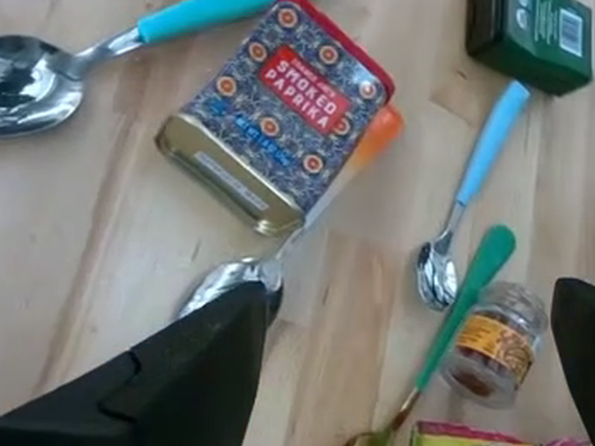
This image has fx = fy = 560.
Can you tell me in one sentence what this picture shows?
Several spoons with colourful handles lie on a wooden surface among a patterned tin of smoked paprika, a small glass jar and other packages, with dark gripper fingers reaching in from the edges.
Judging by depth only, is the point at <64, 108> nearer to the viewer than the point at <317, 315>?
yes
What's the distance to the point at <72, 376> from the camera position? No need to be exact.
around 22 centimeters
depth from camera for the point at <247, 291>
No need to be exact.
around 10 centimeters
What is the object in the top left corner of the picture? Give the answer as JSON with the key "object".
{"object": "metal spoon with a turquoise handle"}
Is the paprika tin at <281, 108> further away from the camera than the small spice jar at <489, 346>?
no
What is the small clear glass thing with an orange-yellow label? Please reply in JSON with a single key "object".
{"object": "small glass jar"}
